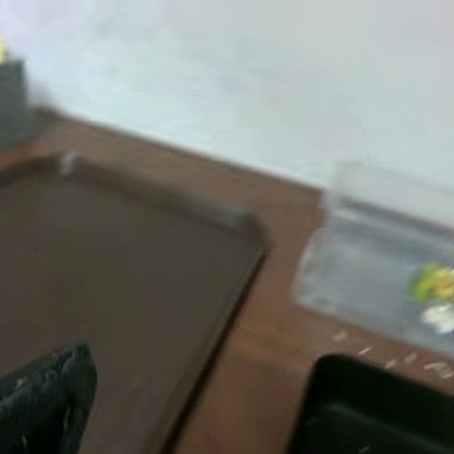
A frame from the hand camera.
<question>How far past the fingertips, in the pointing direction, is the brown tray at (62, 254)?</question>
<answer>25.0 centimetres</answer>
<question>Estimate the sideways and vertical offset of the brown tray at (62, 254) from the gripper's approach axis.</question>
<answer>20.5 centimetres left / 10.5 centimetres down</answer>
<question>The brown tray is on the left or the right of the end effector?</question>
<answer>left</answer>
